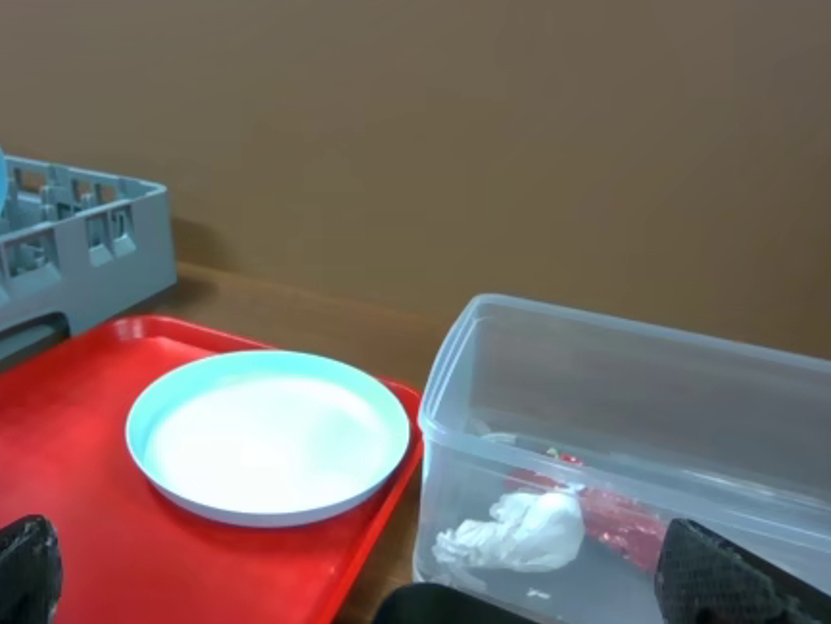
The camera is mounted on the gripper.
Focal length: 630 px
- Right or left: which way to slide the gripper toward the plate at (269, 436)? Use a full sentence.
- With the gripper as reference, the plate at (269, 436) sits to the left.
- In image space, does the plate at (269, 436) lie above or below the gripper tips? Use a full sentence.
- In the image, the plate at (269, 436) is above the gripper tips.
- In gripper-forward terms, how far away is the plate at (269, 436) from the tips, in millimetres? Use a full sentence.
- The axial distance from the jaws to the plate at (269, 436) is 277mm.
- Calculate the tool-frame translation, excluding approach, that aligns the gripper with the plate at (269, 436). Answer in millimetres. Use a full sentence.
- The alignment correction needed for the plate at (269, 436) in the end effector's frame is 62mm to the left and 176mm down.
